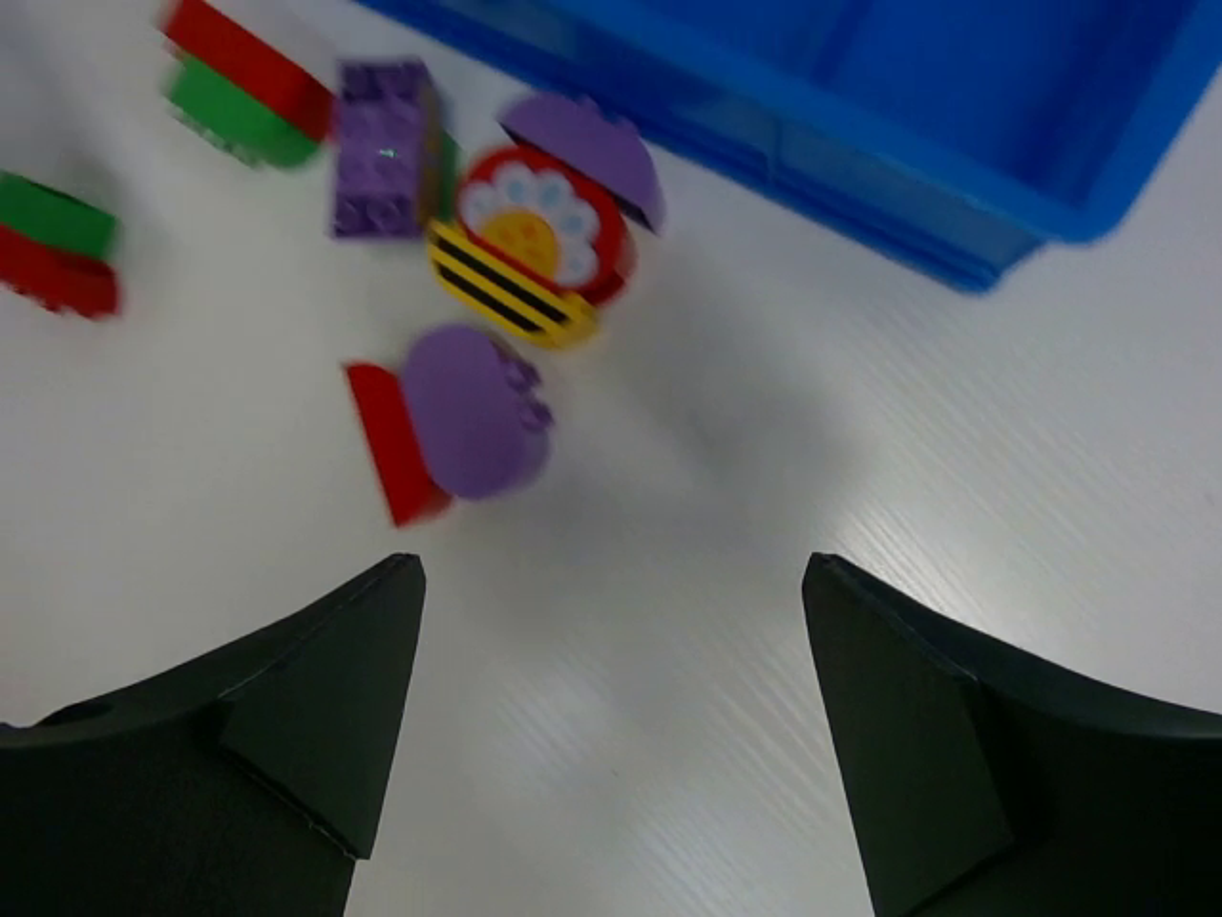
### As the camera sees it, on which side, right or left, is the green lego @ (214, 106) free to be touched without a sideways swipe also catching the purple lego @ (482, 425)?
left

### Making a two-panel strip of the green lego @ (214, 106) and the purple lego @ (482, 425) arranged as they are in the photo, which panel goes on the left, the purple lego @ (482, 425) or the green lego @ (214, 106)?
the green lego

